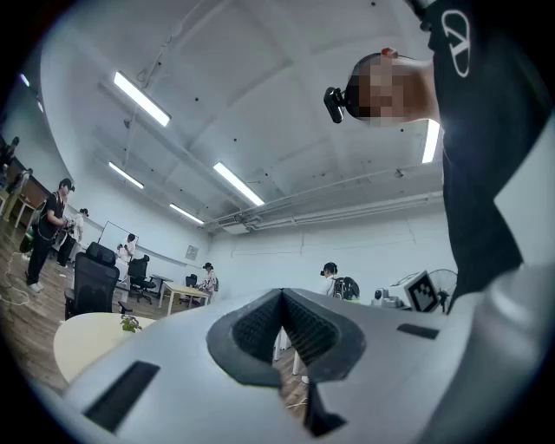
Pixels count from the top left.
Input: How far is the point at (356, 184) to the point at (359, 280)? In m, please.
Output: 2.13 m
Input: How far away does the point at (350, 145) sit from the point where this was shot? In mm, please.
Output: 2252 mm
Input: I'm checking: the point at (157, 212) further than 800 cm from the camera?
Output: nope
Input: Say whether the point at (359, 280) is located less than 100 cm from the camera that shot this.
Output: nope
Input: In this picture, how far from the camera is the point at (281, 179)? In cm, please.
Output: 331 cm
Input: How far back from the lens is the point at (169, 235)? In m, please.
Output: 4.10 m
